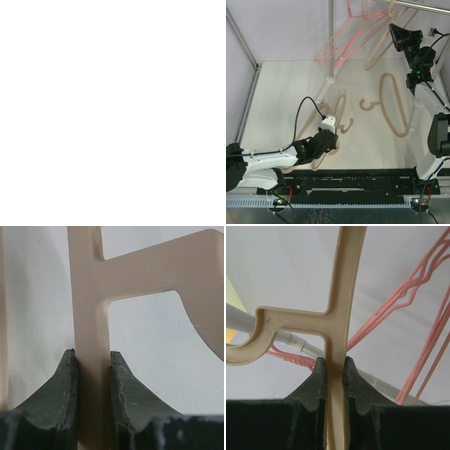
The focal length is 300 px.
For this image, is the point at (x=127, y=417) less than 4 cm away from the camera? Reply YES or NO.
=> NO
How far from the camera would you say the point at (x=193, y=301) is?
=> Looks like 9.8 cm.
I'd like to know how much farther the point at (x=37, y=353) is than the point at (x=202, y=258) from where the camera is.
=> 12.0 cm.
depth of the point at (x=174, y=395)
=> Estimated at 23.1 cm.
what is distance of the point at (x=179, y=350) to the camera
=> It's about 23.6 cm away.
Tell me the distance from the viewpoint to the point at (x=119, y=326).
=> I'd say 22.9 cm.
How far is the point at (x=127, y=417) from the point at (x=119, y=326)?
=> Around 16.0 cm, point to point.
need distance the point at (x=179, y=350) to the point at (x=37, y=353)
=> Somewhere around 10.8 cm.
